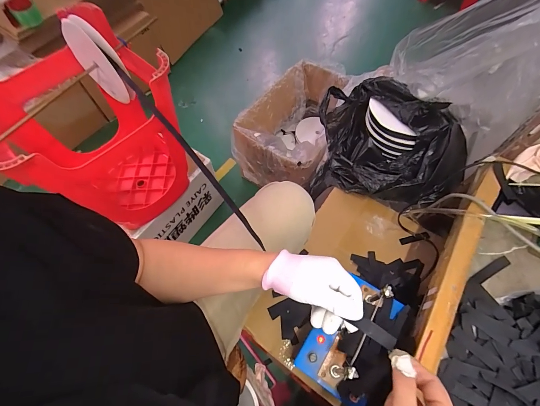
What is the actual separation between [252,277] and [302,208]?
0.749 feet

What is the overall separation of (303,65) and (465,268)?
1058 mm

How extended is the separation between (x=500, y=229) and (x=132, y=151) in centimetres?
104.9

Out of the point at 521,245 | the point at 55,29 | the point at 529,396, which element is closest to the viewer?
the point at 529,396

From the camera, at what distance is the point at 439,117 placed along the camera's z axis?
0.654 metres

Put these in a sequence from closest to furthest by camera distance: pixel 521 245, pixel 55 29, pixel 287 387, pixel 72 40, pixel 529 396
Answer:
pixel 529 396 → pixel 521 245 → pixel 72 40 → pixel 287 387 → pixel 55 29

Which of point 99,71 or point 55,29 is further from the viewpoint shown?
point 55,29

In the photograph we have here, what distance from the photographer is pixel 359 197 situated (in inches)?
27.51

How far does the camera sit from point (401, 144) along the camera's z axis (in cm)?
69.0

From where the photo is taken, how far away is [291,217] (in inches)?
21.37

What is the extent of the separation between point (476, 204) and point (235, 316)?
1.448 ft

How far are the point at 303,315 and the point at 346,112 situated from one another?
0.580 m

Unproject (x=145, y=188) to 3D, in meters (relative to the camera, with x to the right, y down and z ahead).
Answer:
(-0.416, -0.047, 0.922)

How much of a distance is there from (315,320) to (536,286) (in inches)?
13.68

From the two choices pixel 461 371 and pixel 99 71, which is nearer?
pixel 461 371

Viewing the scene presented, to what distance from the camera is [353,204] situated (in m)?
0.692

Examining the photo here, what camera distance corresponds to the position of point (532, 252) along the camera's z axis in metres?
0.434

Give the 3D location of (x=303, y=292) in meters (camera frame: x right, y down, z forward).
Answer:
(0.040, 0.106, 0.327)

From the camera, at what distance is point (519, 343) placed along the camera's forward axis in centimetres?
36.3

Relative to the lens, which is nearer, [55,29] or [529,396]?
[529,396]

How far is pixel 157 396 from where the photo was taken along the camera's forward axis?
0.231 meters

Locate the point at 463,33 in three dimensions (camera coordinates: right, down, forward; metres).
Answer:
(0.359, -0.315, 0.513)

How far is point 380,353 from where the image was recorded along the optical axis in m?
0.397
